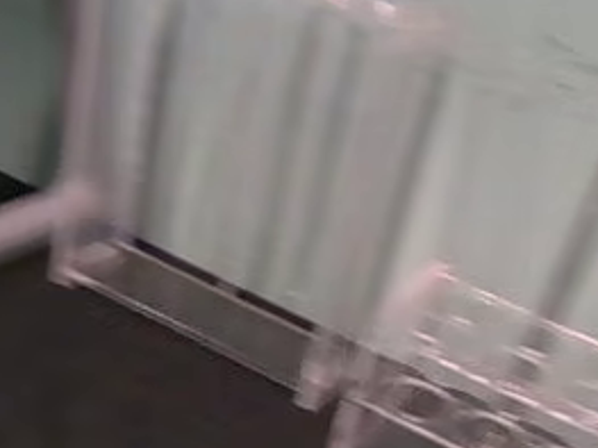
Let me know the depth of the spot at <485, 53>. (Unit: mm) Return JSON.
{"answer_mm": 409}

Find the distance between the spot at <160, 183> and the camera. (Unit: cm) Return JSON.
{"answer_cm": 51.6}

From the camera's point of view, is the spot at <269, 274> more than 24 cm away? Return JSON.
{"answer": true}

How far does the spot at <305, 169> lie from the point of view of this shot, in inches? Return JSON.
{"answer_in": 18.4}

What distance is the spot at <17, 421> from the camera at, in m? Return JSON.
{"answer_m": 0.373}

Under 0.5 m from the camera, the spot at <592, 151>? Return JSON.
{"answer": true}

